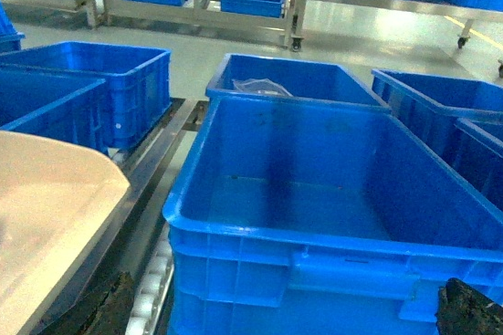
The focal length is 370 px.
How far must you still advance to be level with the rounded beige plastic scoop-like tray?
Approx. 17.3cm.
How far away from the fingertips is the large blue plastic crate at (x=308, y=263)?
Close to 19.4cm.
how much left or right till im lined up with the rounded beige plastic scoop-like tray
It's 17.3cm left.
